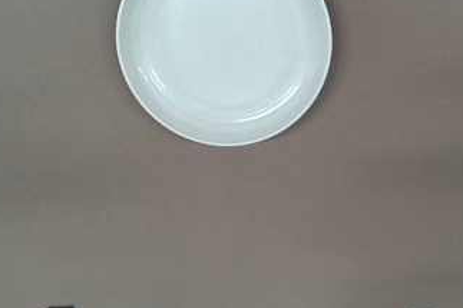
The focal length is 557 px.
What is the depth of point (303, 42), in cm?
52.2
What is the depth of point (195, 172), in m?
0.575
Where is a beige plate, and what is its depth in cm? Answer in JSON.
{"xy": [224, 39], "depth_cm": 52.7}
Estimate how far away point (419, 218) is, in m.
0.578
